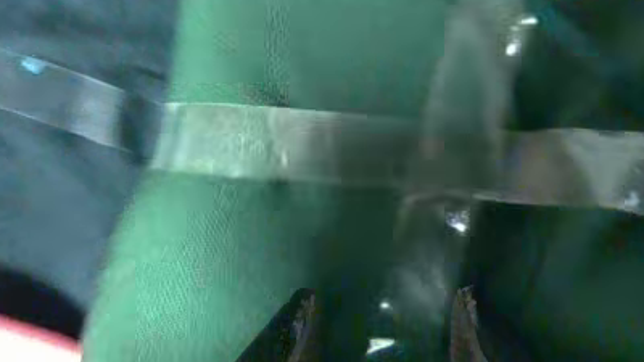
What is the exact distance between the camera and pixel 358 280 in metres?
0.10

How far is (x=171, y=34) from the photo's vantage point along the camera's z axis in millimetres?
116

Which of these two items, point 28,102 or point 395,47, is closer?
point 395,47

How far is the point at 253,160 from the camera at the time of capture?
0.10 meters

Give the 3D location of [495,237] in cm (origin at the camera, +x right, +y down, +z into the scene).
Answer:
(3.2, 1.0, 9.4)

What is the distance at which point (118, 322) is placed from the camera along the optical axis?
101 millimetres

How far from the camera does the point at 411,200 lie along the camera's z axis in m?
0.10

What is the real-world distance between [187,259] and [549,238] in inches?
2.59

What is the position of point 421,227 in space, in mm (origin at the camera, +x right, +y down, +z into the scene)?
(18, 9, 96)

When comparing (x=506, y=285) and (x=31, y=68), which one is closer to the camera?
(x=506, y=285)

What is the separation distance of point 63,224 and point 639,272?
118mm

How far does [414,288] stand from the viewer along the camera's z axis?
0.10 metres

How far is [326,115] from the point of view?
0.10 metres

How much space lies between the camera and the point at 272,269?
0.10 m

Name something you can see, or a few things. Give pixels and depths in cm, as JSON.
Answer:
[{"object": "green garment", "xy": [264, 42], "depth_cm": 10.1}, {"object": "container", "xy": [295, 148], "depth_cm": 9.9}]

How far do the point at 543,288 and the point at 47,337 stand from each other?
10.4cm
